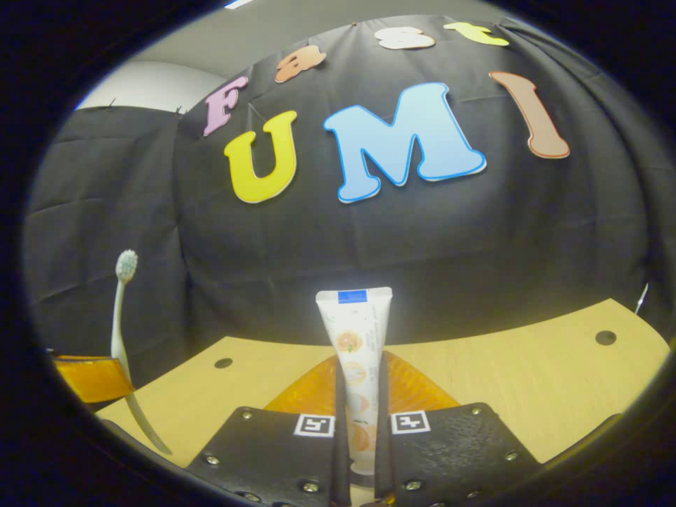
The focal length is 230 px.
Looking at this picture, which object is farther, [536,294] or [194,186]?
[194,186]

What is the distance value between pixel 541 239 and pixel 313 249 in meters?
0.545

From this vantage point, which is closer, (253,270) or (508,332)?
(508,332)

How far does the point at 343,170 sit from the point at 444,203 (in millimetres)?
249

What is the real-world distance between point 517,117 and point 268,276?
81.4 centimetres

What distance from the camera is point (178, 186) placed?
2.597ft

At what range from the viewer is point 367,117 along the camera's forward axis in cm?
45.2

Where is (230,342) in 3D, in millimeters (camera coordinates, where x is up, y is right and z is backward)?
(-311, -346, -601)

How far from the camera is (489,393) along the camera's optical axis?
0.667 feet

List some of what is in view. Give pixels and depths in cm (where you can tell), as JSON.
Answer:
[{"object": "toothpaste tube", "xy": [355, 339], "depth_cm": 11.7}, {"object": "desktop", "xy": [542, 380]}, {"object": "bench", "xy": [505, 380], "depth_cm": 21.2}]

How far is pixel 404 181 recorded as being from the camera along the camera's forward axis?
0.443 meters

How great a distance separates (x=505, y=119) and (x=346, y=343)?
561 millimetres

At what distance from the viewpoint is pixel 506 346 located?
292 millimetres

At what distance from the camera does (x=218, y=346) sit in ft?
1.909

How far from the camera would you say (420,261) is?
1.502ft

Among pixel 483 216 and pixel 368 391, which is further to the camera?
pixel 483 216

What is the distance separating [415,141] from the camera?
413mm

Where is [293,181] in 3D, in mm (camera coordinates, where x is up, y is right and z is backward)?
(219, -123, -570)
